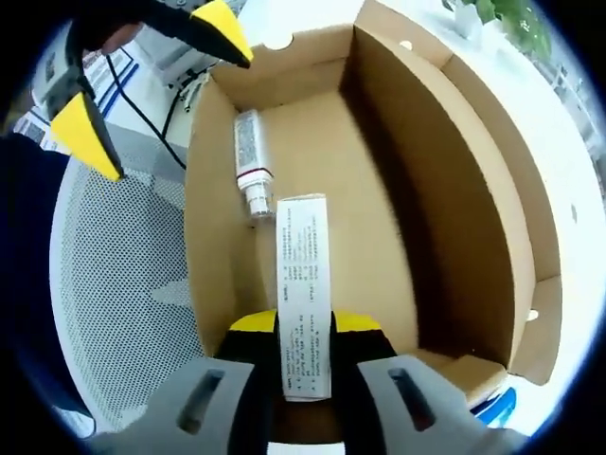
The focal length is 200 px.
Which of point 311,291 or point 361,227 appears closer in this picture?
point 311,291

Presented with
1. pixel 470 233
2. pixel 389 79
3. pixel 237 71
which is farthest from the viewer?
pixel 237 71

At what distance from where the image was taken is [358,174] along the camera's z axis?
16.9cm

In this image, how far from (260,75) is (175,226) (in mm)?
194

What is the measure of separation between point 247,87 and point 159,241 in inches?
7.69

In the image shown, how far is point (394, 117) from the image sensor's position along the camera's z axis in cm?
13.9

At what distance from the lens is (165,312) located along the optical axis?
162 mm

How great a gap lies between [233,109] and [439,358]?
0.970ft

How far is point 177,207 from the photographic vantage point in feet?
0.683

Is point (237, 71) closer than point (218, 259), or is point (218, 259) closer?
point (218, 259)

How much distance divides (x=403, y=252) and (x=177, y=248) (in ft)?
0.765

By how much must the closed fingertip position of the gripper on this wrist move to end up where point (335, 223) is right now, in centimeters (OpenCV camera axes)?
(1.5, -5.6, 3.6)

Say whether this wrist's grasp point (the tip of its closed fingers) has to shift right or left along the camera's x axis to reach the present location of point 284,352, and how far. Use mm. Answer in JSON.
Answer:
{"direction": "left", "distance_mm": 22}

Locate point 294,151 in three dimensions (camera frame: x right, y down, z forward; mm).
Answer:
(-10, -72, 189)

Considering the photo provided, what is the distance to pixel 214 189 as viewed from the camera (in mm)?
127

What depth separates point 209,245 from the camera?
10.7cm

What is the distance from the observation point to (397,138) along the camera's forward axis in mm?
149

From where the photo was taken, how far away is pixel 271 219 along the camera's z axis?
174 millimetres

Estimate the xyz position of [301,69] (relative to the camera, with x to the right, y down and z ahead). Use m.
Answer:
(-0.002, -0.162, 0.163)

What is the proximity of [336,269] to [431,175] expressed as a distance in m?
0.102

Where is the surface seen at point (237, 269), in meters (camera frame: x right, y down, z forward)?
(-0.046, 0.032, 0.130)

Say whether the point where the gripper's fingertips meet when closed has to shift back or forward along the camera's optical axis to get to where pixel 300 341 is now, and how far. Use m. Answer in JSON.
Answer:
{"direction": "back", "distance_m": 0.037}

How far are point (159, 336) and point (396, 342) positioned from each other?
0.760ft

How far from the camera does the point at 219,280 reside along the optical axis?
107 millimetres

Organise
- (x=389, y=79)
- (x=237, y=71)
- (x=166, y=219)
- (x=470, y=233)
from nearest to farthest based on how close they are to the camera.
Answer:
(x=470, y=233) → (x=389, y=79) → (x=237, y=71) → (x=166, y=219)

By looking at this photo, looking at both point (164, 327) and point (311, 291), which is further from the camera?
point (164, 327)

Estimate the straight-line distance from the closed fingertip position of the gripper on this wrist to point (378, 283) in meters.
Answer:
0.051
